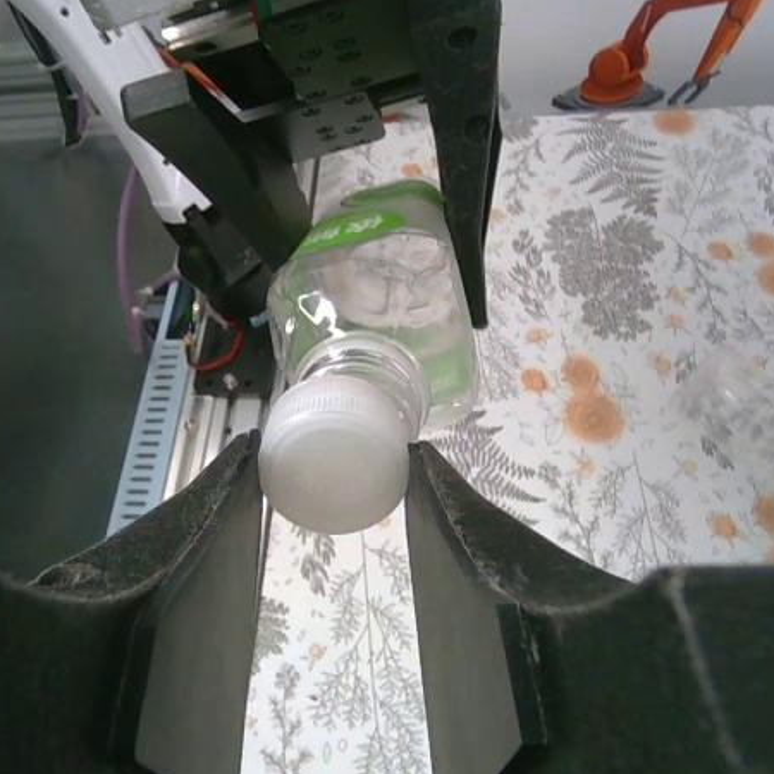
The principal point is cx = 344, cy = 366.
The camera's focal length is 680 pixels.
### What is the 3D position of the bottle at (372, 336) relative to the camera, given as x, y, z in cm with axes x forward, y left, z up?
[17.3, -0.7, 0.8]

